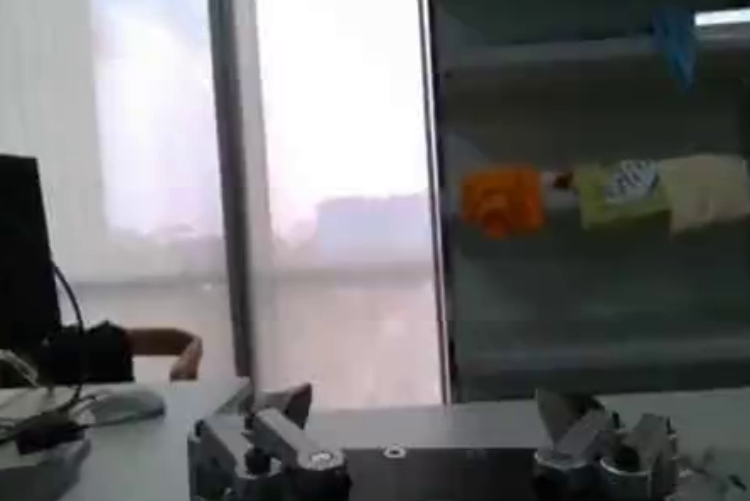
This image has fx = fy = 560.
How wide must the gripper open to fit around the cloth at (x=705, y=183) in metres? Roughly is fine. Reply in plain English.
0.2 metres or so.
How much distance separates the camera from the cloth at (x=705, y=183) in metres? Roughly is fine. Reply in plain English.
I'd say 1.2 metres.
